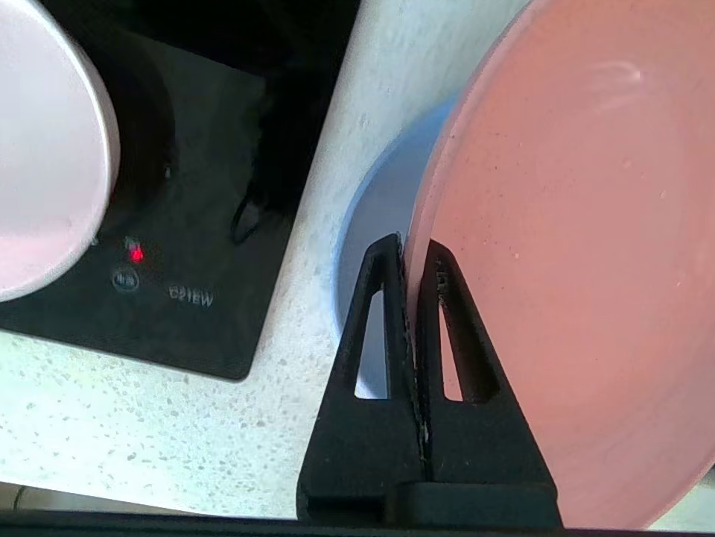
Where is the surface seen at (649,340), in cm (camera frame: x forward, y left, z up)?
(21.4, -13.0, -3.2)

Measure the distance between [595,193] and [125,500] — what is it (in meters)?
0.299

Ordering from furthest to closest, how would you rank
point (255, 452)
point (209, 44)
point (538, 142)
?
point (255, 452) → point (209, 44) → point (538, 142)

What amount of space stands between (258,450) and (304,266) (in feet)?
0.387

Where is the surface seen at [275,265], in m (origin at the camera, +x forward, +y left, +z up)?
(0.251, 0.042, 0.001)

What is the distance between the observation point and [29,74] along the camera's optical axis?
0.622 ft

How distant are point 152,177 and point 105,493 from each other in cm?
18.8

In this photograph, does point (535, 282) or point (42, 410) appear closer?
point (535, 282)

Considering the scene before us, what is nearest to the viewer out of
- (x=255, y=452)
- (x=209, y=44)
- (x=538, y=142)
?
(x=538, y=142)

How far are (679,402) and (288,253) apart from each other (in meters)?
0.200

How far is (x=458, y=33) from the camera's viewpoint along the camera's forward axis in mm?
227

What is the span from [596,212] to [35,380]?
11.16 inches

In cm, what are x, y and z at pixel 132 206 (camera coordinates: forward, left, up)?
(23.0, 10.7, 2.9)

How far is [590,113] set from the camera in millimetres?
173

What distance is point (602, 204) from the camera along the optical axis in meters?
0.188

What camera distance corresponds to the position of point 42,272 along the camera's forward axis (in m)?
0.182

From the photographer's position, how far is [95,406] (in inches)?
10.29

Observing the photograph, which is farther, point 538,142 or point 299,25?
point 299,25

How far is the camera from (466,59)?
0.231 m

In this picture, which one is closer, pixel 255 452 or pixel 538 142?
pixel 538 142

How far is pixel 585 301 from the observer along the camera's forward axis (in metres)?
0.199

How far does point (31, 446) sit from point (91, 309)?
92mm

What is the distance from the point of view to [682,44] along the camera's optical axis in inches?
6.66
